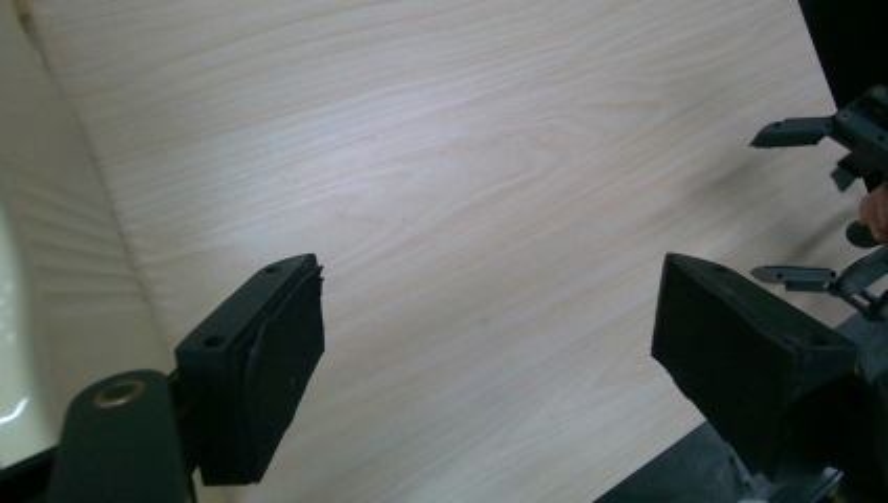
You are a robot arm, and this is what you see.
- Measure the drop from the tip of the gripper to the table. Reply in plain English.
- The tool tip's height over the table is 17.6 centimeters.
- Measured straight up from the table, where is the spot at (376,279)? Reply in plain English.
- Measured up from the table, the spot at (376,279) is at 0.0 centimeters.
